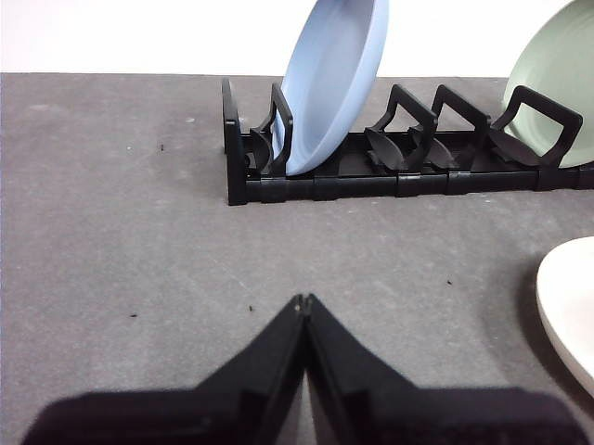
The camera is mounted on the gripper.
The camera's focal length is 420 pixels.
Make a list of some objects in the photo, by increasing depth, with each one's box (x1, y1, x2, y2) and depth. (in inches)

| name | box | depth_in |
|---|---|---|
| white plate | [536, 237, 594, 397] | 11.7 |
| white plate | [273, 0, 389, 175] | 16.3 |
| black dish rack | [222, 78, 594, 205] | 18.1 |
| white plate | [503, 0, 594, 168] | 19.3 |

